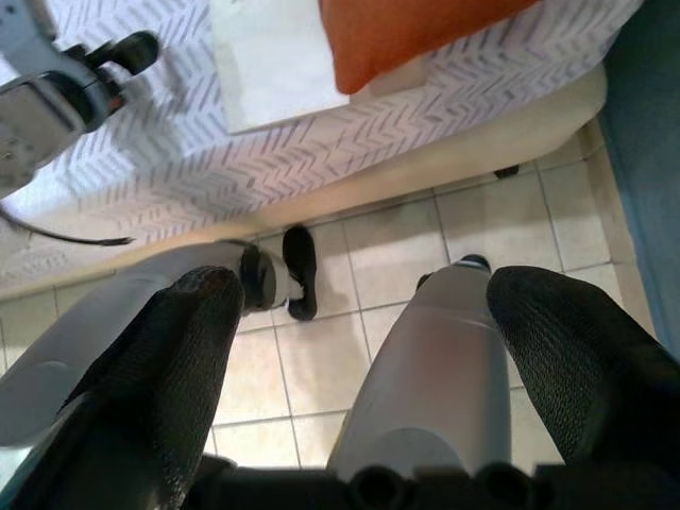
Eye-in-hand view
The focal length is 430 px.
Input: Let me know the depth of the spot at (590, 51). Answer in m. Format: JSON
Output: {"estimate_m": 0.398}
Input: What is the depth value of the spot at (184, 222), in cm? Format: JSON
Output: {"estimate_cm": 58.3}
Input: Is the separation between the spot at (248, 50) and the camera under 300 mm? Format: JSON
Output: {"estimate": false}
